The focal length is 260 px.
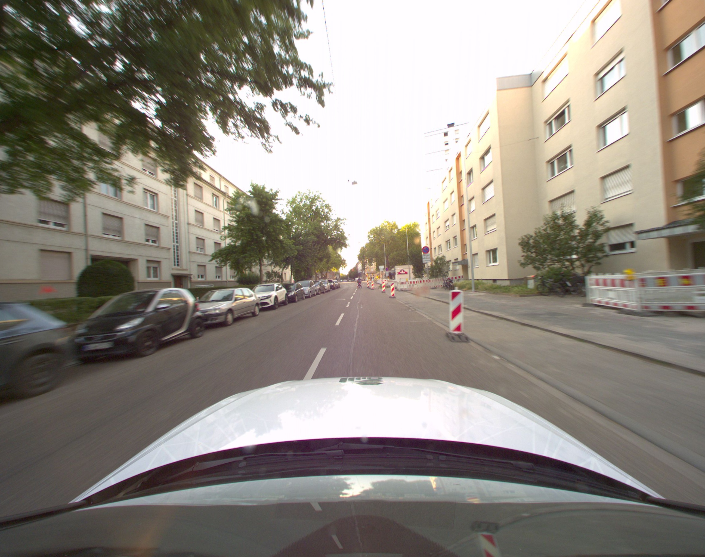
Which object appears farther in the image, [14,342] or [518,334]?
[518,334]

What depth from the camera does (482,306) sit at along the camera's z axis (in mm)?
11576

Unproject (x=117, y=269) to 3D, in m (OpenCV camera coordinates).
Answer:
(-11.87, -0.36, 13.05)

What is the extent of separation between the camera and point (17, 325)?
387cm

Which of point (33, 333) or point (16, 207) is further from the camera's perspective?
point (16, 207)

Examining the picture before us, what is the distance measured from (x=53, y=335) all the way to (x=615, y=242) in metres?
20.7

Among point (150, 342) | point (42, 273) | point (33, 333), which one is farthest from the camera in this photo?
point (42, 273)

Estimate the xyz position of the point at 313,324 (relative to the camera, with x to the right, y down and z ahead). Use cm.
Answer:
(-149, 159, 902)

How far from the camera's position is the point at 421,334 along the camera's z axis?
6940 mm

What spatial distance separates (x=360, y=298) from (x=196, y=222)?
21624mm

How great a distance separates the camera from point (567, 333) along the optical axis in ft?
19.6

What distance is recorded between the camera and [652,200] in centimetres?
1152

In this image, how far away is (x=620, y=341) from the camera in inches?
199

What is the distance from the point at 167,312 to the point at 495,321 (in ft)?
30.2

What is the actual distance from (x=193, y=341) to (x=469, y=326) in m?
7.75

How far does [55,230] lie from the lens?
15.5 meters

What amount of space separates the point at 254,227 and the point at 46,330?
1869 centimetres

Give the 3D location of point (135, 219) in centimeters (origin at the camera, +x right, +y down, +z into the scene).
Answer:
(-1781, -458, 2113)

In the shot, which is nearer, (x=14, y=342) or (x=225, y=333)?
(x=14, y=342)

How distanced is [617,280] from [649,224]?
22.4 ft

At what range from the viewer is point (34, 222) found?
14.5 meters

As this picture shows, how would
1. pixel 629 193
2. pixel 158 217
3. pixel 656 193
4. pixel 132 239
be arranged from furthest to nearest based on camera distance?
pixel 158 217 → pixel 132 239 → pixel 629 193 → pixel 656 193

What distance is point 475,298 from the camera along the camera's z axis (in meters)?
14.6
